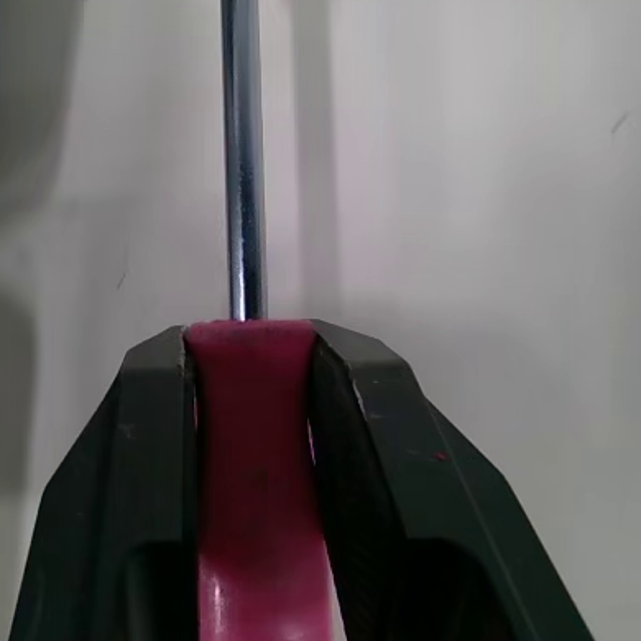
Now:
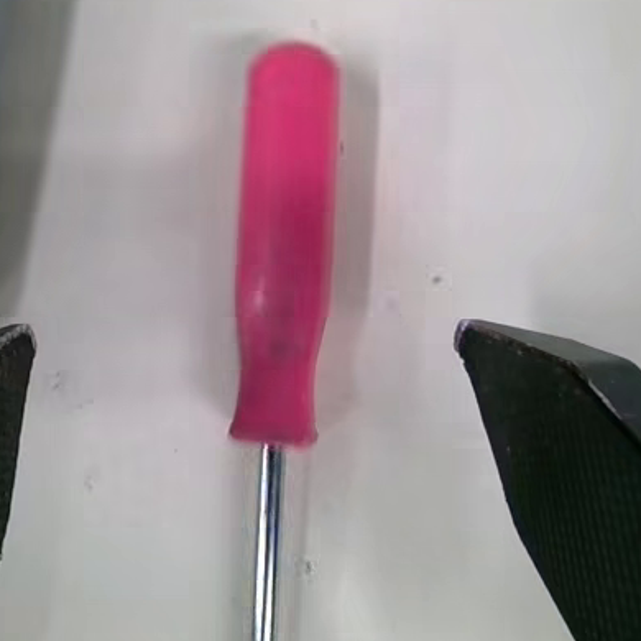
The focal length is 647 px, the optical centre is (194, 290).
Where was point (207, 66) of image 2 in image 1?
out of view
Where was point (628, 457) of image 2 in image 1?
on the gripper
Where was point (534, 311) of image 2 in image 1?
out of view
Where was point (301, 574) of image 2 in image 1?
hidden
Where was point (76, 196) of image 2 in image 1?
[125, 37]
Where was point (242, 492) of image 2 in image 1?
hidden
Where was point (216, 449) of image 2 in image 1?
hidden
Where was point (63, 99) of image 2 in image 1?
out of view
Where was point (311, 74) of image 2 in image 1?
out of view
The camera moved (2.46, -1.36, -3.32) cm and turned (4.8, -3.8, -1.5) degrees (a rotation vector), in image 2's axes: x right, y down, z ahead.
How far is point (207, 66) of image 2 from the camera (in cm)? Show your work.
Same point in image 1: out of view, so can't triangulate
Depth by eye ≈ 15.2 cm
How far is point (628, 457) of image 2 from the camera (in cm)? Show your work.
Same point in image 1: it moves with the camera, so can't triangulate
Depth by eye ≈ 6.5 cm
